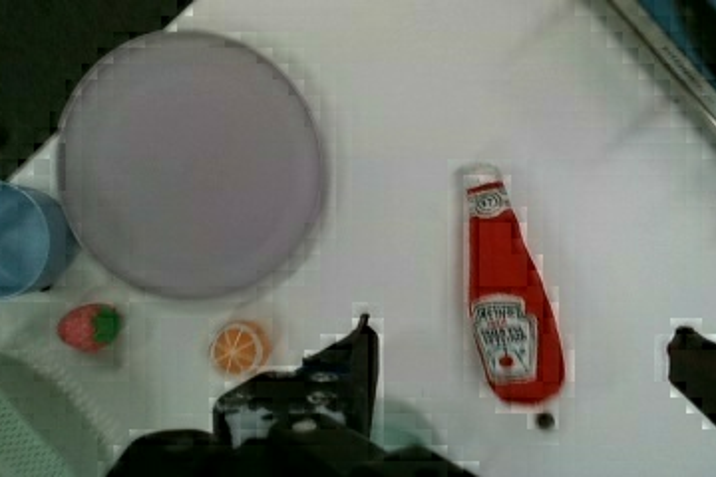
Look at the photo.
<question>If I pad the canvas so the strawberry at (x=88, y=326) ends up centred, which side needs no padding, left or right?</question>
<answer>Right.</answer>
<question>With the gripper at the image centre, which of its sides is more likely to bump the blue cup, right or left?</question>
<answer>Left.</answer>
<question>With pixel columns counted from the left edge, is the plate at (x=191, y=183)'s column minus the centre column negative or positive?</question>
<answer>Negative.</answer>
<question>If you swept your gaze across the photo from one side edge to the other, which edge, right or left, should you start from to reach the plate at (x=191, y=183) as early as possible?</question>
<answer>Left.</answer>
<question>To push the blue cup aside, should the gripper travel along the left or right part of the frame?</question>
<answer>Left.</answer>
